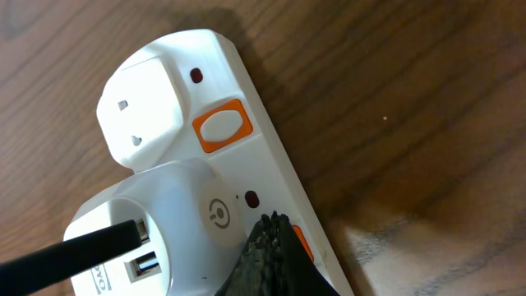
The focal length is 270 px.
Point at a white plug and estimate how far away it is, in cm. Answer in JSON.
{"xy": [140, 112], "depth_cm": 11.6}
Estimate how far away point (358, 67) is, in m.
0.11
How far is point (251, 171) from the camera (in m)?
0.10
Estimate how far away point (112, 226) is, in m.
0.07
